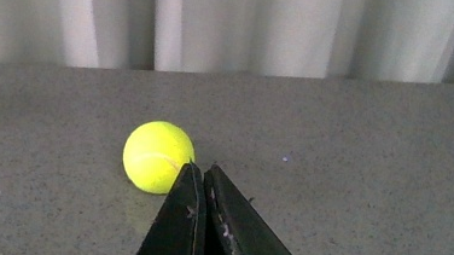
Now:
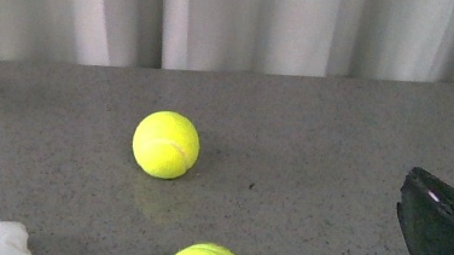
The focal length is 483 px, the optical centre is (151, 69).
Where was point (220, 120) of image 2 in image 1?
[216, 127]
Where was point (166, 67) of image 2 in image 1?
[158, 68]
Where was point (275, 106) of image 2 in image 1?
[274, 112]
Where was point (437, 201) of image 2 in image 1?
on the gripper
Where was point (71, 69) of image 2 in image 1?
[59, 72]
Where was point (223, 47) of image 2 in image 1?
[219, 48]
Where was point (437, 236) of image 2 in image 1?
on the gripper
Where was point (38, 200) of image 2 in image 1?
[21, 218]
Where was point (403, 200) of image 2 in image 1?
on the gripper
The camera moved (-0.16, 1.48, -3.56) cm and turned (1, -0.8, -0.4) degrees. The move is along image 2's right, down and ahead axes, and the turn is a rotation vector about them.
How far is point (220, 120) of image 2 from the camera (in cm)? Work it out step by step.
Same point in image 1: (216, 127)
Lens distortion: small
With the camera's turn undone = (216, 127) rotated by (-1, 0.8, 0.4) degrees = (223, 136)
Disparity in y = 136 − 120 = 16 px
Pixels from centre = 136 − 69 = 67 px
Depth = (focal length × move down − pixels from centre × move ahead) ÷ disparity = (483 × 1.48 − 67 × (-3.56)) ÷ 16 = (714.84 − (-238.52)) ÷ 16 = 953.36 ÷ 16 = 59.6 cm
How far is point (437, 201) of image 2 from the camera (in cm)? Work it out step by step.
Same point in image 1: it moves with the camera, so can't triangulate
Depth ≈ 8.7 cm
